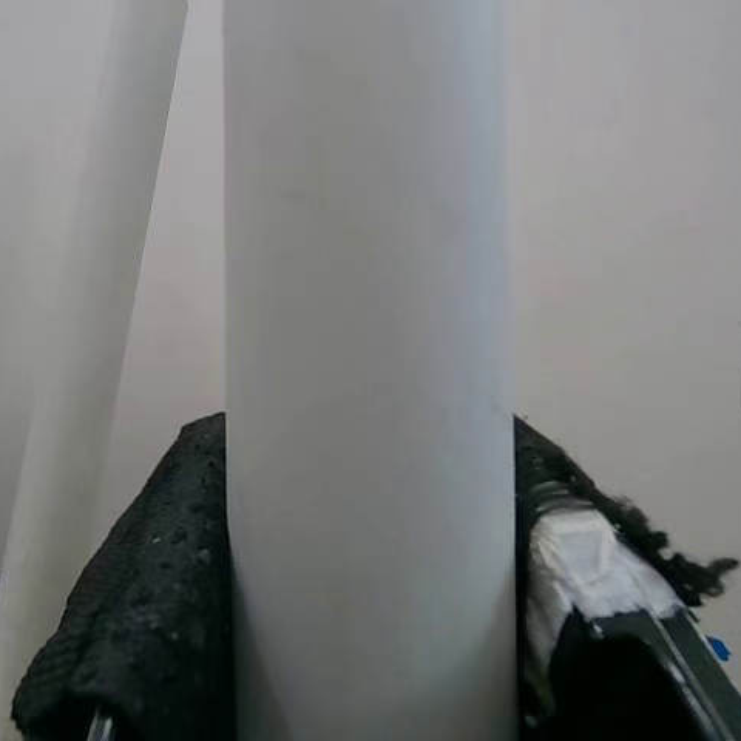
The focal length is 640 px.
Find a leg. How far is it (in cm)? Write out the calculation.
Position in the image: (368, 385)
Endpoints: (226, 373), (504, 367)
Apparent span = √((504 - 226)² + (373 - 367)²) = 278 px
Physical span ≈ 2.8 cm
Distance from the camera = focal length · physical span / apparent span = 640 · 2.8 / 278 = 6.4 cm
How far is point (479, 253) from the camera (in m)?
0.062
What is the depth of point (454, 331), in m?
0.061
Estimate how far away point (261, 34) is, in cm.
6.1
